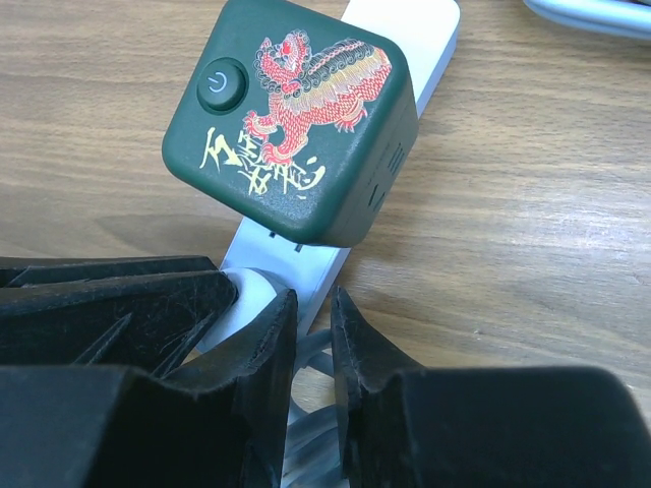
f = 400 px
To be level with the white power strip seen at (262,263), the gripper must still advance 2.3 cm.
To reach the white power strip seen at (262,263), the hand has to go left.
